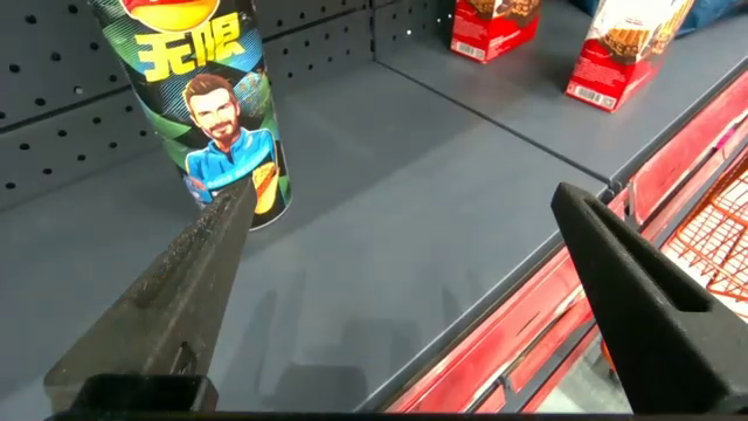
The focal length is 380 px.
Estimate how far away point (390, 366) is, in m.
0.22
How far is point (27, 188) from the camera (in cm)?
33.6
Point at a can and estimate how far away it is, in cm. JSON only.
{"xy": [185, 42], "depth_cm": 19.4}
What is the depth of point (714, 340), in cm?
7.0
